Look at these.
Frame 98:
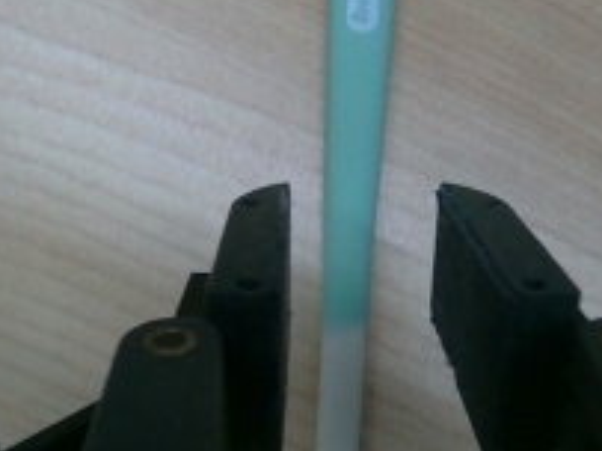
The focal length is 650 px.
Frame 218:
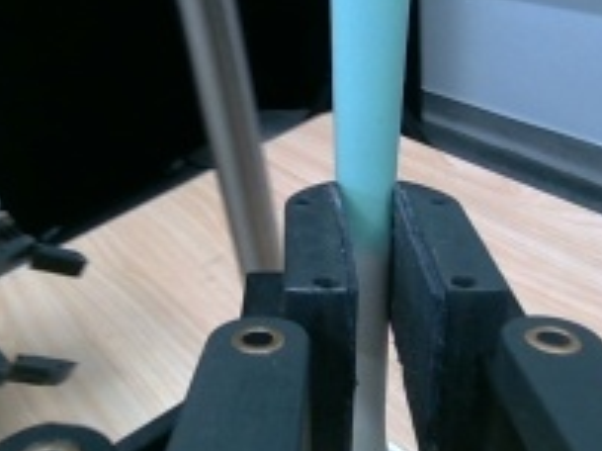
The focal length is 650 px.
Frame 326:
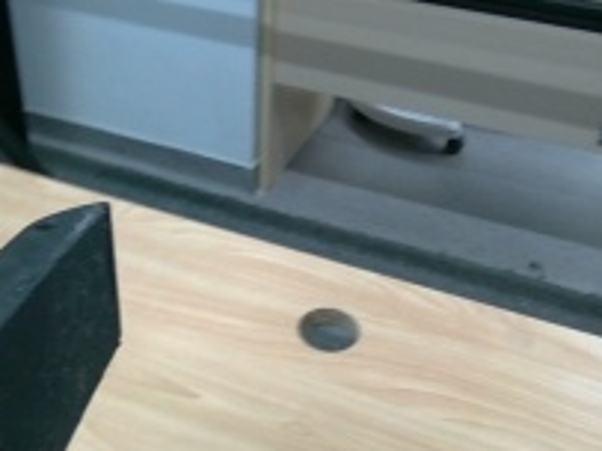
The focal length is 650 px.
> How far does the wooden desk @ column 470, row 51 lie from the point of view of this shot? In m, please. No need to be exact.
~1.39m
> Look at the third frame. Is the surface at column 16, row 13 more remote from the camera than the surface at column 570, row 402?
yes
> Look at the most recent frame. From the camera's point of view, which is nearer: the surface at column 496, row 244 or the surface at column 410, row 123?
the surface at column 496, row 244
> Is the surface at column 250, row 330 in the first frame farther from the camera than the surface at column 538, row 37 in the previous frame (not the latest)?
no
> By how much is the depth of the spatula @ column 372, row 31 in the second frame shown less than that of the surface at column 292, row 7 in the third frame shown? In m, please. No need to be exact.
1.40m
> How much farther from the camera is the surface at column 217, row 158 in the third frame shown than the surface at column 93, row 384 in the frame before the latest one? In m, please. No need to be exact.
1.25m
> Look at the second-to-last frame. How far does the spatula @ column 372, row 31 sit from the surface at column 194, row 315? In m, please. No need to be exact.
~0.50m
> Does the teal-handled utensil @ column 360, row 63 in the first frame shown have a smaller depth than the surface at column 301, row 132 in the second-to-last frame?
yes
